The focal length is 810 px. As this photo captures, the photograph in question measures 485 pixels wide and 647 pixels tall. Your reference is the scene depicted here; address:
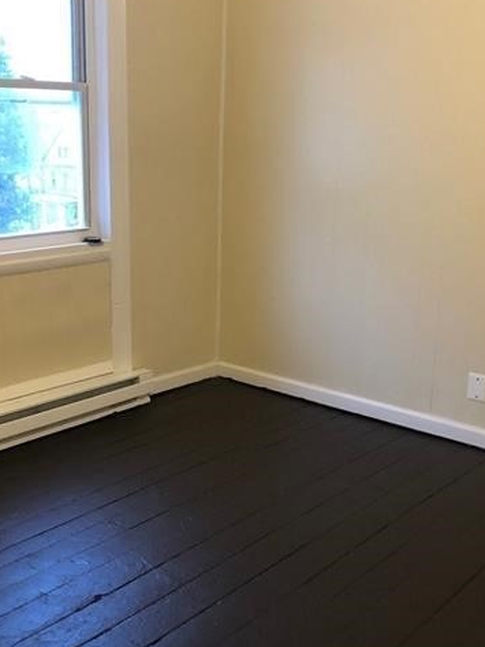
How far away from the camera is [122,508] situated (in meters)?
2.93

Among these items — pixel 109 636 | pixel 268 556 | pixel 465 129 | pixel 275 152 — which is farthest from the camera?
pixel 275 152

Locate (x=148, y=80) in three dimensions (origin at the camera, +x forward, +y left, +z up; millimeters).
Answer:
(3800, 433, 1117)

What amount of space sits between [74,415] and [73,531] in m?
0.94

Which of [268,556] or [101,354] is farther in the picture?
[101,354]

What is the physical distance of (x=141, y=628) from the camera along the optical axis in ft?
7.34

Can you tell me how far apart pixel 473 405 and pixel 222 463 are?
44.9 inches

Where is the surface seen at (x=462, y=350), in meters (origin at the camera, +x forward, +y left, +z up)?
(3.55, -0.96, -0.12)

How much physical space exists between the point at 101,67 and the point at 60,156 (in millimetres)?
426

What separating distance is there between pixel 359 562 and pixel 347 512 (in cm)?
34

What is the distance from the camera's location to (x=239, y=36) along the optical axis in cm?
406

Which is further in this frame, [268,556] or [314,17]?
[314,17]

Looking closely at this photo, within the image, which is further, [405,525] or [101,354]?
[101,354]

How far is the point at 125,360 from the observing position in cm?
395

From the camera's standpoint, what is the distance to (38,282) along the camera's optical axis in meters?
3.54

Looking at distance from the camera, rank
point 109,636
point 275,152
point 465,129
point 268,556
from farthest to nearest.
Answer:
point 275,152 > point 465,129 > point 268,556 > point 109,636

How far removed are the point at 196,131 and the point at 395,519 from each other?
2184 mm

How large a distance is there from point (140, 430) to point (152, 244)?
922mm

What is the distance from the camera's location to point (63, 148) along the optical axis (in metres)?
3.61

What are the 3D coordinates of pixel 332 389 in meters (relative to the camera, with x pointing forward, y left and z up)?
(4.01, -0.45, -0.33)

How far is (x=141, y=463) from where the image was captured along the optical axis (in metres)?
3.32

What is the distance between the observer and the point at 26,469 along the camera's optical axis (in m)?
3.22

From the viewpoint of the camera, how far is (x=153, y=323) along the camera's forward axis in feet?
13.4
